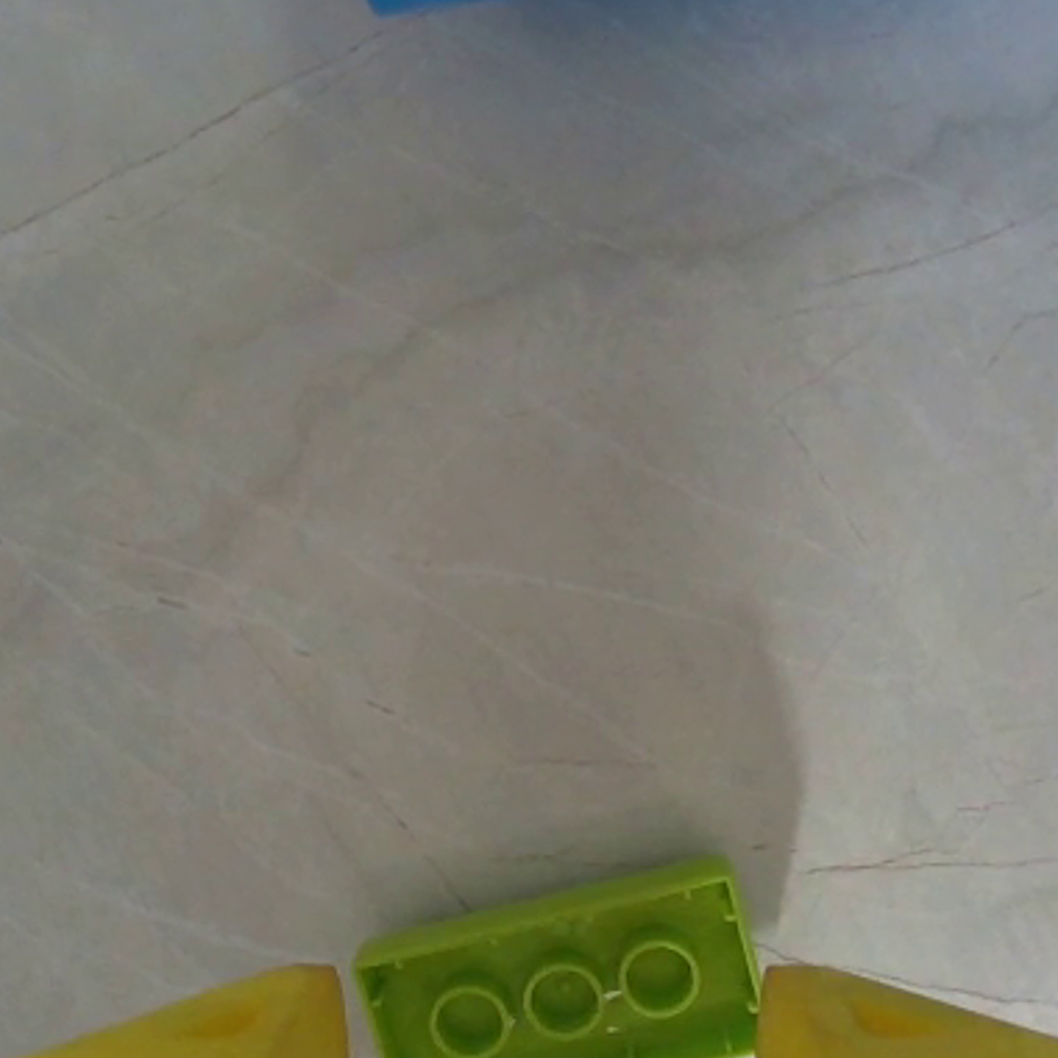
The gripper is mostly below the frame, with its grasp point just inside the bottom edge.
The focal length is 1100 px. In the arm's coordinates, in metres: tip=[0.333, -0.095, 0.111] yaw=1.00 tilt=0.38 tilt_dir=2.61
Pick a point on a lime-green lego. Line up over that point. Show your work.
Lime-green lego: pixel (616, 984)
Spot straight below the gripper: (554, 780)
Error right in the image ≈ 0.010 m
Error up in the image ≈ -0.033 m
Image right, in the arm's axes = (cos(yaw), sin(yaw)) = (cos(1.00), sin(1.00)) = (0.540, 0.841)
Image up, in the arm's axes = (-sin(yaw), cos(yaw)) = (-0.841, 0.540)
Move = error right × image right + error up × image up = 0.010 × (0.540, 0.841) + (-0.033) × (-0.841, 0.540) = (0.033, -0.009) m
Goal = tip + move = (0.333, -0.095) + (0.033, -0.009) = (0.366, -0.104) m
Distance to move = √(0.033² + (-0.009)²) = 0.034 m
Already lined up (within 0.02 m)? 0.034 ≥ 0.02, so no
